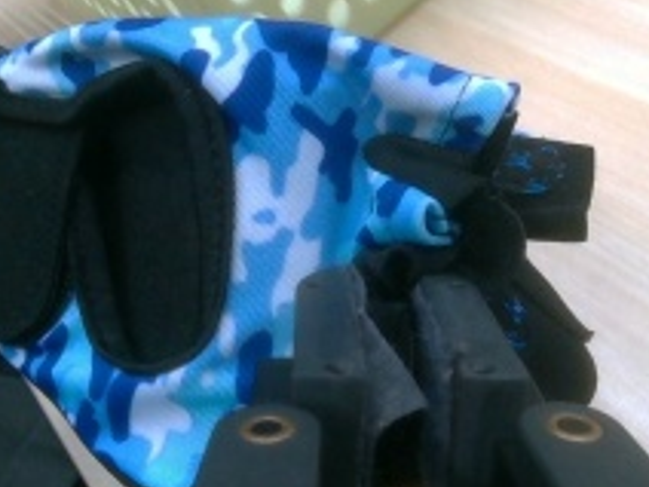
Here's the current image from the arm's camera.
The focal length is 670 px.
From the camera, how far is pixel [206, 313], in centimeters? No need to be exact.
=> 13
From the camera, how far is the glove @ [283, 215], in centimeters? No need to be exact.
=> 13
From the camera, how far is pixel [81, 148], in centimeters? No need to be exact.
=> 13
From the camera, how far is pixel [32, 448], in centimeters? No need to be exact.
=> 29
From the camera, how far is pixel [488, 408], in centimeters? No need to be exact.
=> 7
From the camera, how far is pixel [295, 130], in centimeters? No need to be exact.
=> 12
